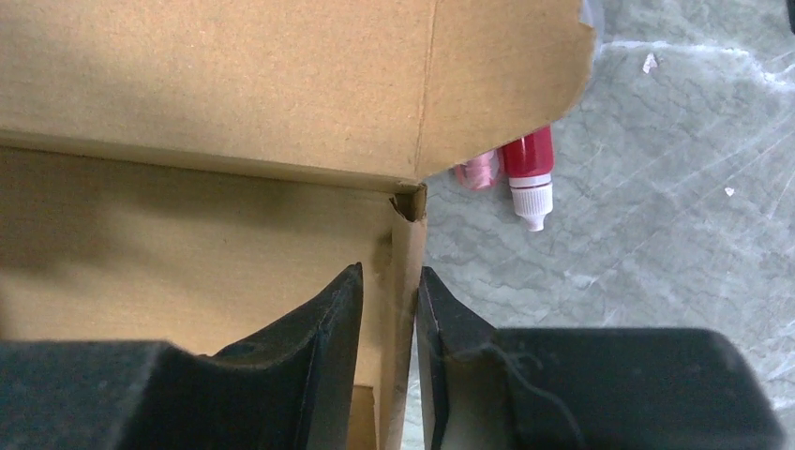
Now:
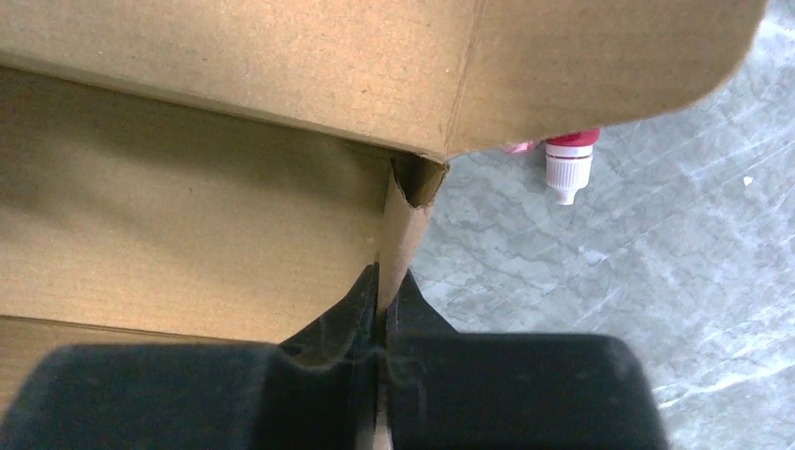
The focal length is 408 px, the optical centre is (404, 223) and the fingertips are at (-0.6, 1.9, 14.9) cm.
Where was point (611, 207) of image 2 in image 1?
[590, 230]
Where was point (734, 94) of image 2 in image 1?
[691, 112]
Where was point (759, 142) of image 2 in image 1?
[731, 153]
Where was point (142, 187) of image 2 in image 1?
[186, 241]
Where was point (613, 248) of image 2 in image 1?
[600, 270]
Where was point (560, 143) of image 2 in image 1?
[519, 175]
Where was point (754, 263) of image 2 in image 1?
[762, 274]
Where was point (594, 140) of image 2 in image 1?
[550, 169]
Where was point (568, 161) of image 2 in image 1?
[530, 190]
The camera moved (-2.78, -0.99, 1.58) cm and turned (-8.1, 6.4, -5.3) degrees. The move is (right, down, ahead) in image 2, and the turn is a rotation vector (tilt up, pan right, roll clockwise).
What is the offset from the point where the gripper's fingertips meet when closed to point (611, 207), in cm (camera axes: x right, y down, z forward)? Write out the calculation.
Match in image 1: (590, 230)
Lens distortion: small
Corrected for the turn = (590, 230) rotated by (8.1, -6.4, 5.3) degrees = (539, 188)
Shift in x = 539 - 611 = -72 px
Pixels from centre = 539 - 404 = 135 px
Depth = (focal length * move right - pixels from centre * move ahead) / shift = (408 * (-2.78) - 135 * 1.58) / (-72) = (-1134.24 - 213.3) / (-72) = -1347.54 / (-72) = 18.7 cm
Right of the camera = (x - centre x) * depth / focal length = (611 - 404) * 18.7 / 408 = 9.5 cm
Down from the camera = (y - centre y) * depth / focal length = (207 - 223) * 18.7 / 408 = -0.7 cm
Offset = (right, down, depth) - fingertips = (9.5, -0.7, 18.7) - (-0.6, 1.9, 14.9) = (10.1, -2.6, 3.8) cm
Between the fingers? no
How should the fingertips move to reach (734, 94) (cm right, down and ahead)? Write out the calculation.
Match in image 1: (691, 112)
Lens distortion: small
Corrected for the turn = (691, 112) rotated by (8.1, -6.4, 5.3) degrees = (649, 82)
Shift in x = 649 - 734 = -85 px
Pixels from centre = 649 - 404 = 245 px
Depth = (focal length * move right - pixels from centre * move ahead) / shift = (408 * (-2.78) - 245 * 1.58) / (-85) = (-1134.24 - 387.1) / (-85) = -1521.34 / (-85) = 17.9 cm
Right of the camera ≈ 14.7 cm
Down from the camera ≈ -5.7 cm
Offset = (right, down, depth) - fingertips = (14.7, -5.7, 17.9) - (-0.6, 1.9, 14.9) = (15.3, -7.6, 3.0) cm
Between the fingers? no
